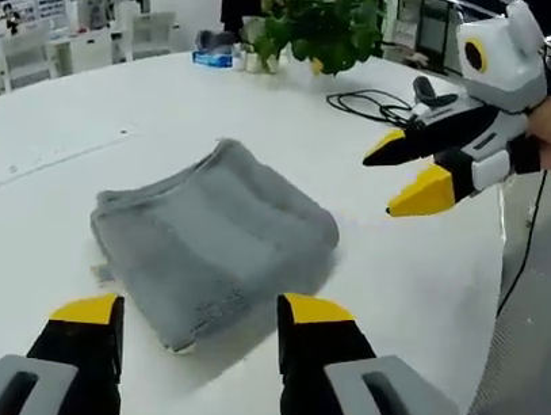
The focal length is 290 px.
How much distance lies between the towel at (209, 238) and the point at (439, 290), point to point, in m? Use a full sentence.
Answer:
The real-world distance between the towel at (209, 238) and the point at (439, 290) is approximately 0.244 m.
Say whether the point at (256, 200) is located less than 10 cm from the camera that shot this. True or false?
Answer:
false
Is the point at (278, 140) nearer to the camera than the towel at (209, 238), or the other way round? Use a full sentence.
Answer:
Weighing the towel at (209, 238) against the point at (278, 140) for camera distance, the nearer is the towel at (209, 238).
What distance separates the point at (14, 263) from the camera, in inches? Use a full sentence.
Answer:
In camera coordinates, the point at (14, 263) has a depth of 7.6 in.
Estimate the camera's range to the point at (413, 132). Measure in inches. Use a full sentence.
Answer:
Looking through the camera, the point at (413, 132) is about 9.4 in away.
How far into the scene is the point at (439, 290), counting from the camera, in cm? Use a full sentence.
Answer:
The point at (439, 290) appears at a camera distance of 26.3 cm.
